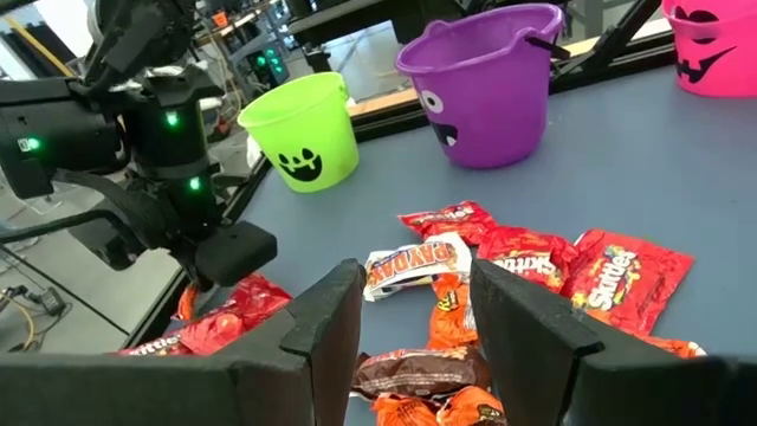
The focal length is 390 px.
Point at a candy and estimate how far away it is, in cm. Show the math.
Location: (464, 219)
Endpoints: (403, 223), (495, 223)
Apparent span = 495 - 403 = 92 px
Real span ≈ 8.4 cm
Distance from the camera = focal length · real span / apparent span = 390 · 8.4 / 92 = 35.6 cm
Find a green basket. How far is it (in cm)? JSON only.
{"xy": [296, 118], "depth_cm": 44.4}
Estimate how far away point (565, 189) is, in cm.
35.9
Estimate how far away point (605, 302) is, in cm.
25.1
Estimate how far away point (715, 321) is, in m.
0.23
